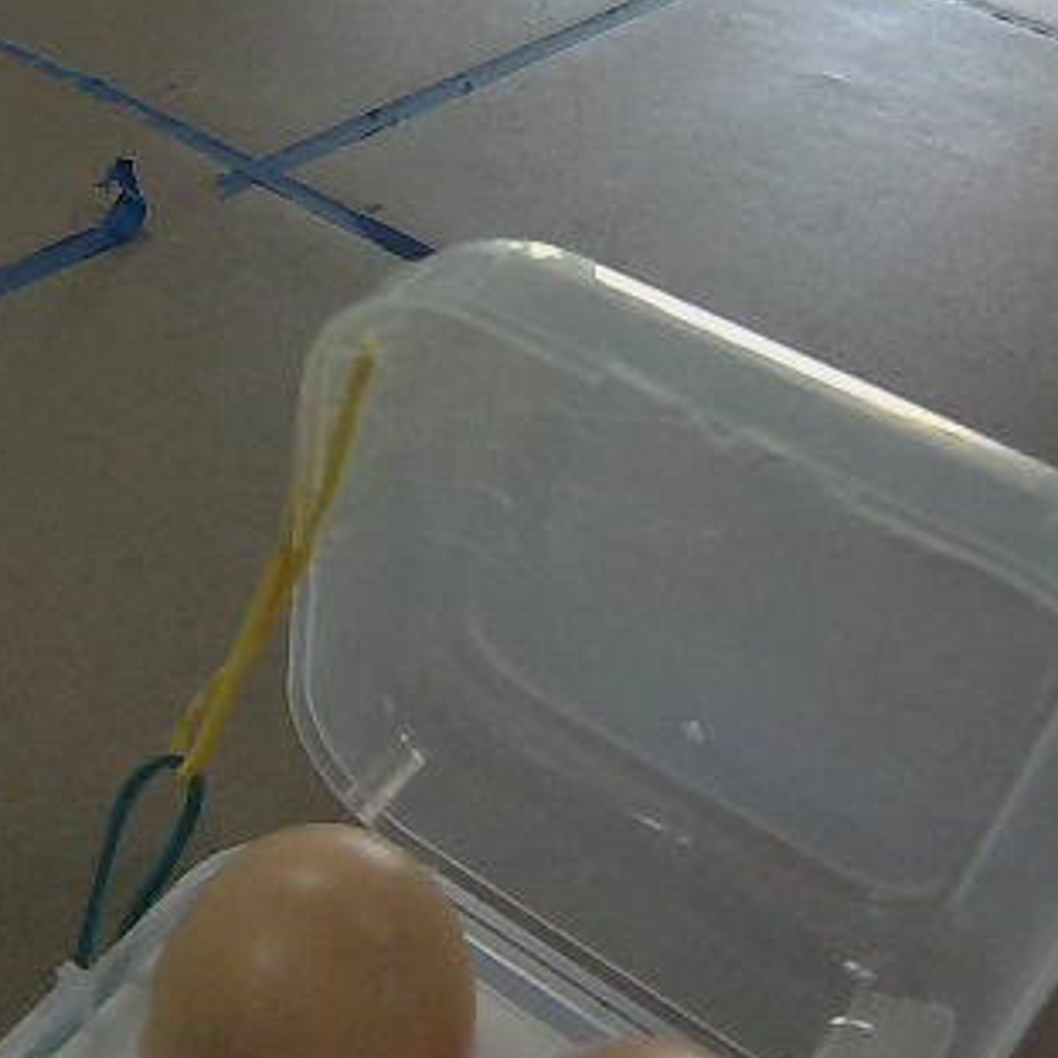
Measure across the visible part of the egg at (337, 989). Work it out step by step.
Actual size ≈ 4.1 cm
Edge pixels: (147, 989), (474, 989)
Size in the image = 474 - 147 = 327 px
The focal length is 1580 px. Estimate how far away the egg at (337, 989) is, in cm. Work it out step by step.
Depth = focal length × actual size / size in the image = 1580 × 4.1 / 327 = 19.8 cm
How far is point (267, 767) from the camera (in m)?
0.29
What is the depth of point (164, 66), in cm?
54.5
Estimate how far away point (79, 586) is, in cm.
32.5
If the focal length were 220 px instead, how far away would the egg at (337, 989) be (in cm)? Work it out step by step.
Depth = focal length × actual size / size in the image = 220 × 4.1 / 327 = 2.8 cm
